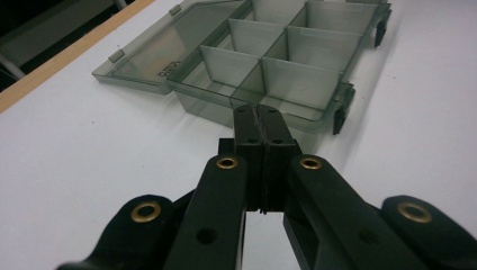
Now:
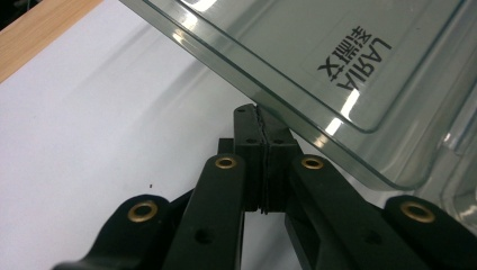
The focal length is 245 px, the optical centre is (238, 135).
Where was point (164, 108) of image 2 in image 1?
[102, 96]
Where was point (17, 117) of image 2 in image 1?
[27, 113]
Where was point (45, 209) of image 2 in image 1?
[42, 142]
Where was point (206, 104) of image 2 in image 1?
[121, 91]
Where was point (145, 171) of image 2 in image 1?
[91, 119]
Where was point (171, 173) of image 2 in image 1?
[102, 118]
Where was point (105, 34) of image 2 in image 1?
[75, 73]
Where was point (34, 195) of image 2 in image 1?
[37, 138]
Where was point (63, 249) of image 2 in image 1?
[51, 152]
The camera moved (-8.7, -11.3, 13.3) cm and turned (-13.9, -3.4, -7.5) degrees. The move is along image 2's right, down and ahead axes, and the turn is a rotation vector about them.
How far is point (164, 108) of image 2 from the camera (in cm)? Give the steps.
In image 1: (102, 96)
Lens distortion: small
With the camera's turn undone = (102, 96) rotated by (13.9, 3.4, 7.5) degrees = (121, 16)
Parallax in y = 16 − 108 = -92 px
Pixels from centre = 16 − 135 = -119 px
Depth = (focal length × move down − pixels from centre × move ahead) ÷ parallax = (245 × (-11.3) − (-119) × 13.3) ÷ (-92) = (-2768.5 − (-1582.7)) ÷ (-92) = -1185.8 ÷ (-92) = 12.9 cm
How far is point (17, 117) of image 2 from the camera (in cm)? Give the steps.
In image 1: (27, 113)
Lens distortion: small
With the camera's turn undone = (27, 113) rotated by (13.9, 3.4, 7.5) degrees = (47, 26)
Parallax in y = 26 − 117 = -91 px
Pixels from centre = 26 − 135 = -109 px
Depth = (focal length × move down − pixels from centre × move ahead) ÷ parallax = (245 × (-11.3) − (-109) × 13.3) ÷ (-91) = (-2768.5 − (-1449.7)) ÷ (-91) = -1318.8 ÷ (-91) = 14.5 cm
